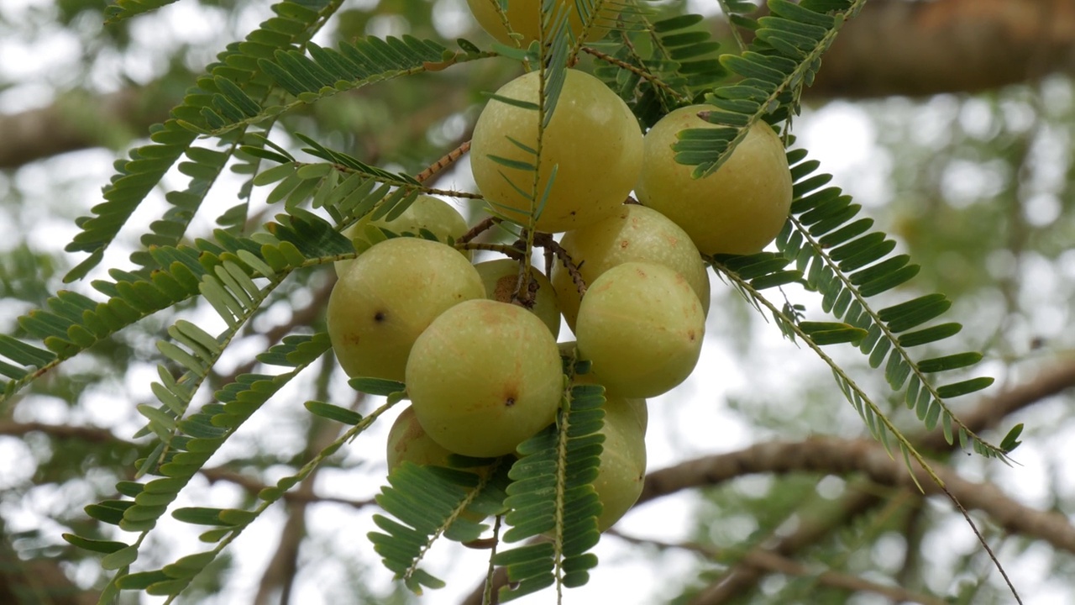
[request] Report the depth value at the small green leaf at (949,362).
[reply] 11 inches
[request] Point (639,384) — depth?
[reply] 11 inches
[request] Quick check: how far is point (728,193) from the fruit with dark blemish at (395,302)?
[reply] 3 inches
[request] Work out how far the fruit with dark blemish at (395,302) is from the camera's viewpoint.
[reply] 11 inches
[request] i need the depth for the yellow-green fruit at (567,146)
[reply] 11 inches
